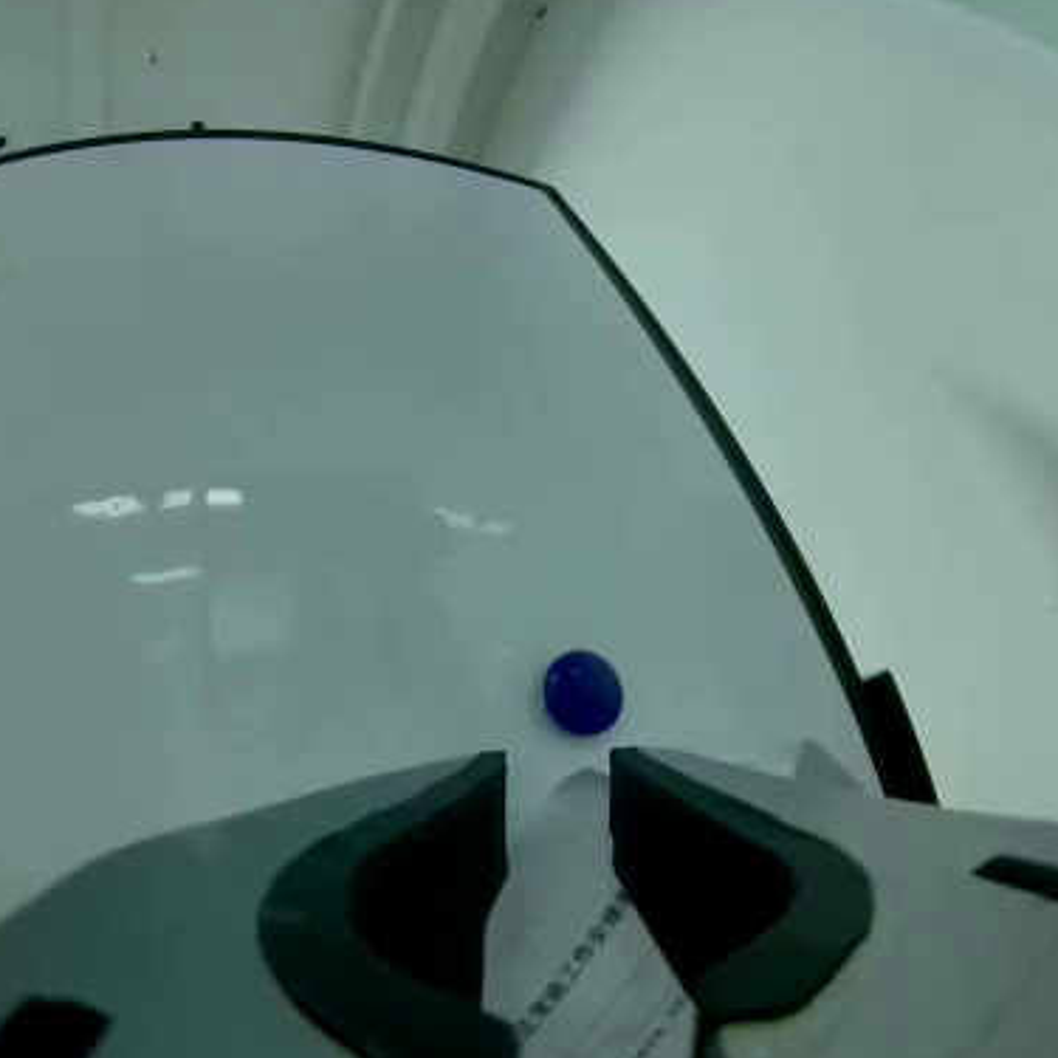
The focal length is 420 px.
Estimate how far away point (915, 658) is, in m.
0.49
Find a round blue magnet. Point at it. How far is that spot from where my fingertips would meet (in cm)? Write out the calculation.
Where the fingertips would meet: pixel (579, 742), depth ≈ 11.0 cm
Round blue magnet: pixel (582, 695), depth ≈ 13.9 cm
Forward = object depth − fingertip depth = 13.9 − 11.0 = 2.9 cm
Right of the fingertips ≈ 0.3 cm
Down from the fingertips ≈ -0.3 cm
Distance = √(forward² + right² + down²) = √(2.9² + 0.3² + (-0.3)²) = 2.9 cm
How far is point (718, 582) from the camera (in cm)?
20.4
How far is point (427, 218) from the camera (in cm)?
26.8
